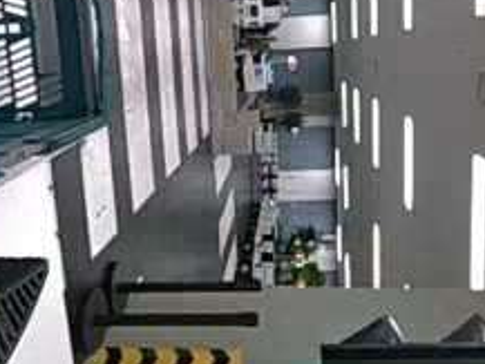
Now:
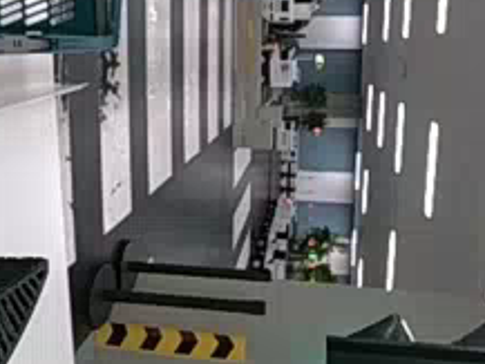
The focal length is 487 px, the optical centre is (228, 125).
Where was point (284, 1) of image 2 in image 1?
[253, 5]
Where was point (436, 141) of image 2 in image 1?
[412, 136]
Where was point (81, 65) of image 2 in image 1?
hidden
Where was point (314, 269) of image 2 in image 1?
[301, 268]
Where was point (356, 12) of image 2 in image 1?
[324, 10]
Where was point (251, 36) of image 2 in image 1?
[223, 44]
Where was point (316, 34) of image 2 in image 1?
[286, 35]
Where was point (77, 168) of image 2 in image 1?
[60, 196]
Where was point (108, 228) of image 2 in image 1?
[95, 252]
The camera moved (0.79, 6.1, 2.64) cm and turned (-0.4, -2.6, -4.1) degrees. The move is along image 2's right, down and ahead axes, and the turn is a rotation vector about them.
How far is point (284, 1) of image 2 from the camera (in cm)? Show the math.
Same point in image 1: (253, 5)
Lens distortion: small
Corrected for the turn = (253, 5) rotated by (0.4, 2.6, 4.1) degrees = (284, 4)
Parallax in y = 4 - 1 = 3 px, too small to triangulate
Depth by eye: about 890.3 cm
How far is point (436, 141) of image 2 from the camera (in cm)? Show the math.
Same point in image 1: (412, 136)
Lens distortion: small
Corrected for the turn = (412, 136) rotated by (0.4, 2.6, 4.1) degrees = (436, 147)
Parallax in y = 147 - 141 = 6 px, too small to triangulate
Depth by eye: about 608.2 cm
